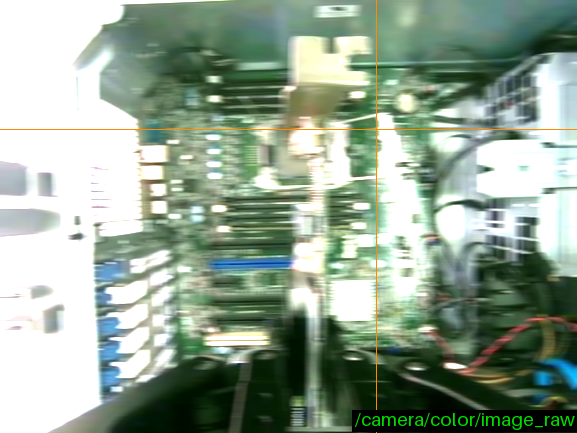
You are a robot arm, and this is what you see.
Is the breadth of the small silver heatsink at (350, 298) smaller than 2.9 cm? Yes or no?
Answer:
no
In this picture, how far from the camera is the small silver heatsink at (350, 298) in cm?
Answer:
38.2
